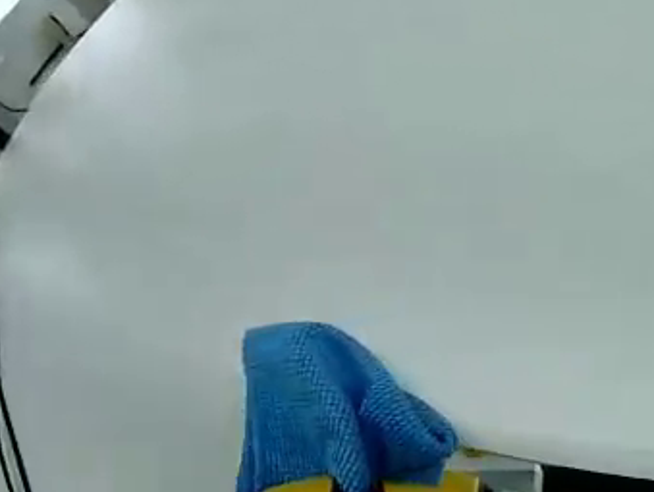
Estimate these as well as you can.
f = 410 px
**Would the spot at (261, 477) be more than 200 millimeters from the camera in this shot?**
Nope.

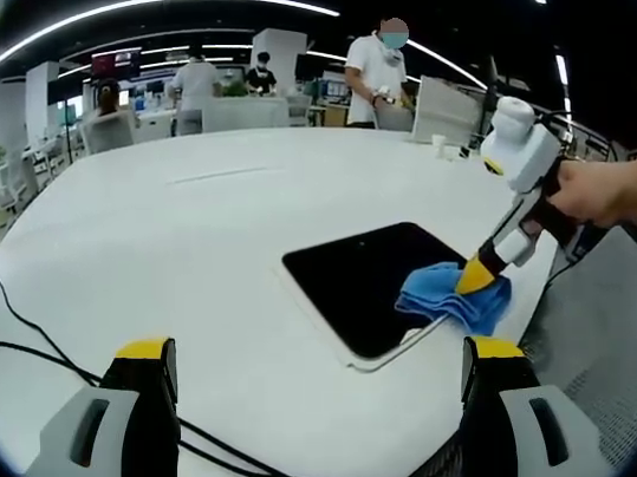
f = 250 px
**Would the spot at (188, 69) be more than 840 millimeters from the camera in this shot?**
Yep.

